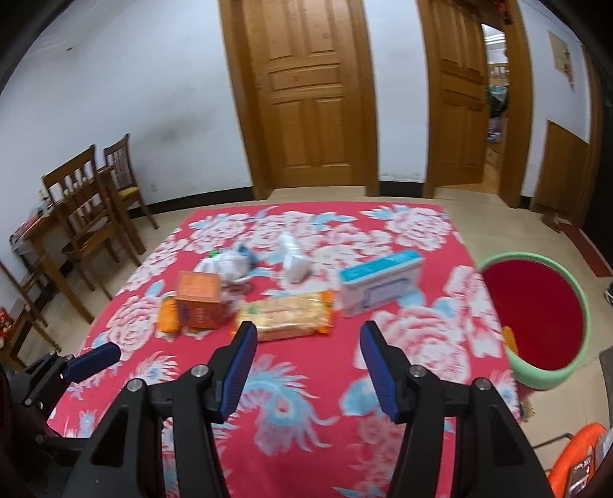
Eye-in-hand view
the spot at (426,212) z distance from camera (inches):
14.9
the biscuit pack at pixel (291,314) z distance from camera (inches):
8.6
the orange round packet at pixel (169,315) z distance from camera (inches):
9.1
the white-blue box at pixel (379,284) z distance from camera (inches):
8.5
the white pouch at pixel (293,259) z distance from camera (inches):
10.6
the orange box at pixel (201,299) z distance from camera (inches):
8.3
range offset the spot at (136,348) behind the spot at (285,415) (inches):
2.3
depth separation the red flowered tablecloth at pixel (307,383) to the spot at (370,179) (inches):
55.0
